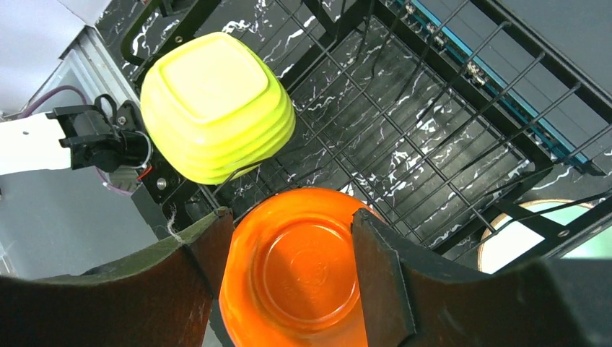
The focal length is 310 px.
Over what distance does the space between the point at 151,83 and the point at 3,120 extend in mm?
732

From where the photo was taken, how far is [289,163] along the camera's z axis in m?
0.466

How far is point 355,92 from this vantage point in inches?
17.10

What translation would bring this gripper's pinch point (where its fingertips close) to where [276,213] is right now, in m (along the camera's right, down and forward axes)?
(-0.007, 0.001, 0.007)

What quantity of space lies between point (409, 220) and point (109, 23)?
25.80 inches

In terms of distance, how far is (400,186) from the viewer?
41.1 cm

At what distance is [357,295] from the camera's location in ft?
0.473

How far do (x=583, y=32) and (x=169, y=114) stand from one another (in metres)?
0.398

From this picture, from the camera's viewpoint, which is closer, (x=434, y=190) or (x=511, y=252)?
(x=511, y=252)

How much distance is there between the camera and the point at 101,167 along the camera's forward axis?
465mm

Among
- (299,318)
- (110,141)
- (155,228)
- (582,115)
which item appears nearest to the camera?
(299,318)

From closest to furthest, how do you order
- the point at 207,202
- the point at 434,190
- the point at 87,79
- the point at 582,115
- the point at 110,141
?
the point at 582,115, the point at 434,190, the point at 110,141, the point at 207,202, the point at 87,79

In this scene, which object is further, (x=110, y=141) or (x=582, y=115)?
(x=110, y=141)

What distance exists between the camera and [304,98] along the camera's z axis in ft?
1.507

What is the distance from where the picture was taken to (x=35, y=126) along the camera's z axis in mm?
401

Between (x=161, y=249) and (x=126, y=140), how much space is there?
0.481 metres

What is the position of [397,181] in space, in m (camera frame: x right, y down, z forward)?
(0.120, 0.007, 0.412)

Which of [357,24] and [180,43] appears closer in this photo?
[180,43]

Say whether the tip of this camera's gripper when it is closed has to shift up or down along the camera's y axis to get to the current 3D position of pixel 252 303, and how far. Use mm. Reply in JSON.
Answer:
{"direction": "down", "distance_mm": 42}

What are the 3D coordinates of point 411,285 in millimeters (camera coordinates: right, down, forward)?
(23, 24, 68)

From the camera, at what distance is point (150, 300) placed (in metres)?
0.069

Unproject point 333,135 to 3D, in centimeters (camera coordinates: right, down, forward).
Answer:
(3.8, -5.8, 44.3)

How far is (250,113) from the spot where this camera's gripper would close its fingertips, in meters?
0.079

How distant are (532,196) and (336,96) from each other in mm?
272

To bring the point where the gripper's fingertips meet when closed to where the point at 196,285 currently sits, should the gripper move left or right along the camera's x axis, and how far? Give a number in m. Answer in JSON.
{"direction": "left", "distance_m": 0.027}

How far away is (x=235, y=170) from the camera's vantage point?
215 mm

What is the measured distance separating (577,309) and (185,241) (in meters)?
0.093
